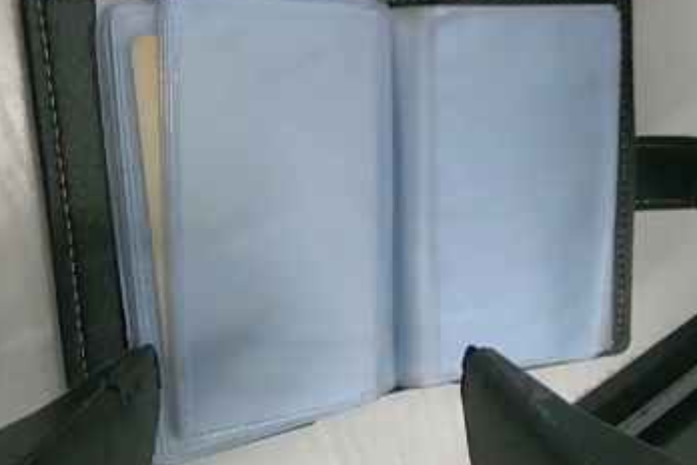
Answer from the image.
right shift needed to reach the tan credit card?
No
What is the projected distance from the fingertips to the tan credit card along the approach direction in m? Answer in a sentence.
The axial distance from the jaws to the tan credit card is 0.045 m.
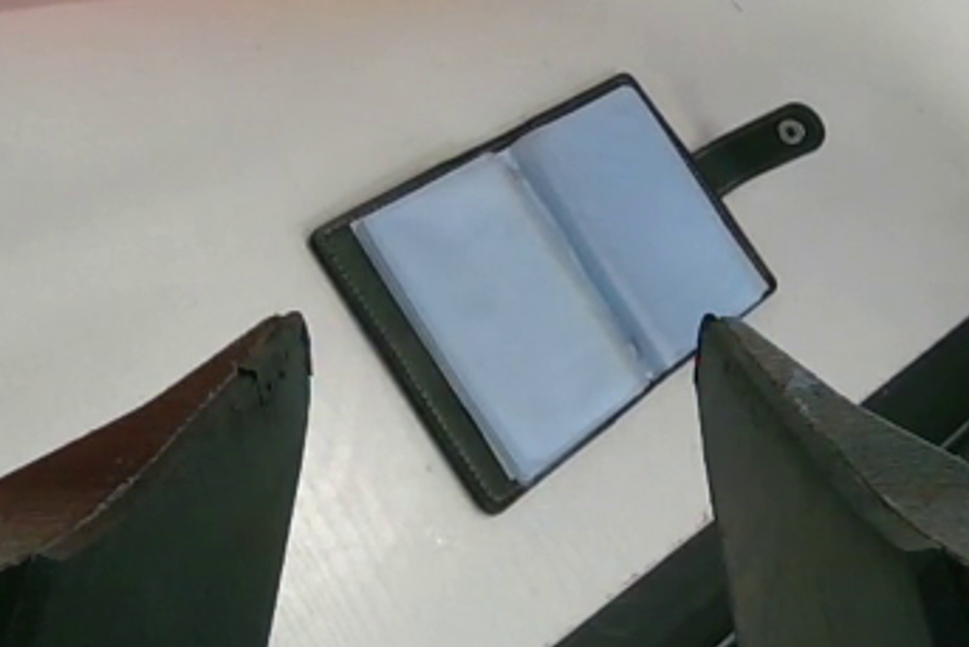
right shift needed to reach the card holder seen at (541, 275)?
Yes
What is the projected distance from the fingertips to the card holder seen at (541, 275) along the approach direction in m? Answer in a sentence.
The axial distance from the jaws to the card holder seen at (541, 275) is 0.133 m.
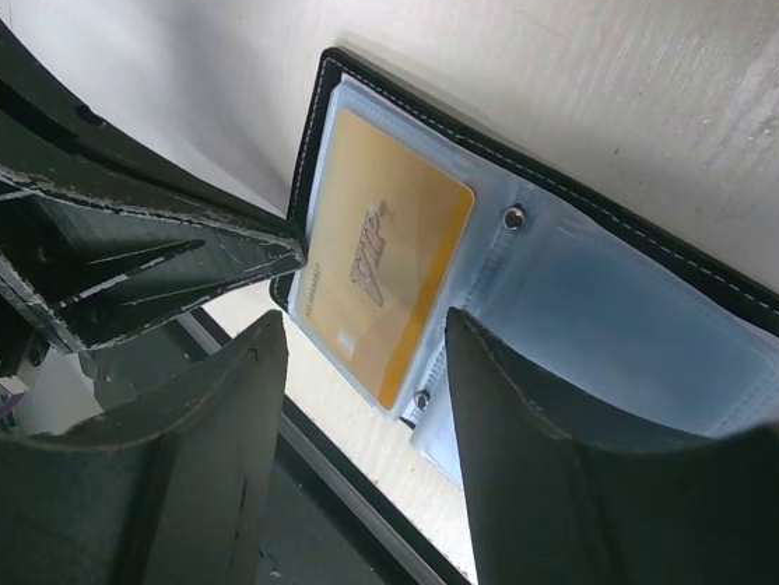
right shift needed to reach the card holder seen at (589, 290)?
Yes
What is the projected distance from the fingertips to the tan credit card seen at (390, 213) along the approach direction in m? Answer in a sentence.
The axial distance from the jaws to the tan credit card is 0.029 m.
